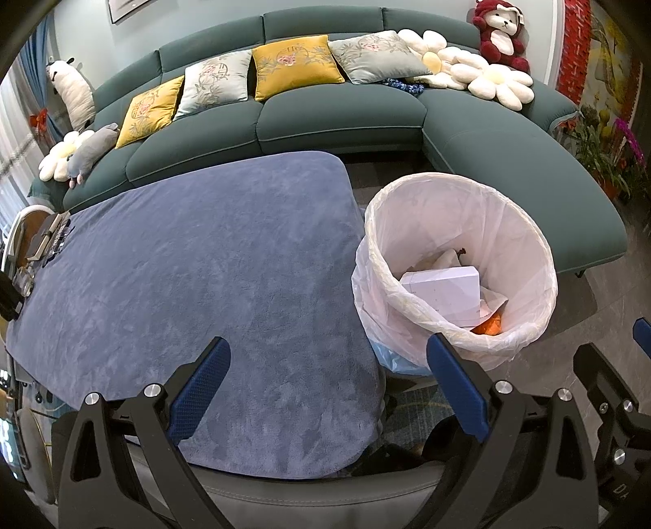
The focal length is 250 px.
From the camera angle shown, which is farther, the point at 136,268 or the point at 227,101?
the point at 227,101

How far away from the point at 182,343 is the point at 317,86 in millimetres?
1161

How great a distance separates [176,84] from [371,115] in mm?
1159

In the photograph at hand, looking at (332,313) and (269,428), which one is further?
(332,313)

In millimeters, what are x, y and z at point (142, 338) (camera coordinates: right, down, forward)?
(-277, 113, 290)

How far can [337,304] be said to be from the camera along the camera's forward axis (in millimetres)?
306

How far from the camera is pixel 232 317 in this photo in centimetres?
30.6

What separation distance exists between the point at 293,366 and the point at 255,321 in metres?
0.08

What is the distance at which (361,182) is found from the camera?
45.32 inches

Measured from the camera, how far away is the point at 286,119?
86.1 cm

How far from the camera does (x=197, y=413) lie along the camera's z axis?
75mm

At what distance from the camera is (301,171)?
48.5 cm

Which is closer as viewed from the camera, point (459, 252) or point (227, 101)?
point (459, 252)

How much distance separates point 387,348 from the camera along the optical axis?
0.863 ft

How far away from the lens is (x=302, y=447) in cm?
20.9

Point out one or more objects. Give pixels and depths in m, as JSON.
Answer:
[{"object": "orange scrap", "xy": [490, 323], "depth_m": 0.287}, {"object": "teal sectional sofa", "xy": [334, 118], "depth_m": 0.859}, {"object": "white plastic bag", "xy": [529, 243], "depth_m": 0.258}, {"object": "blue-covered table", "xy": [195, 268], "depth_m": 0.360}, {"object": "white box", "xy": [443, 291], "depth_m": 0.297}]

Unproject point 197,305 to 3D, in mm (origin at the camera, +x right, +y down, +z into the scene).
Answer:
(-183, 61, 320)

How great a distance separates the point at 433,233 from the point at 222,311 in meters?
0.34
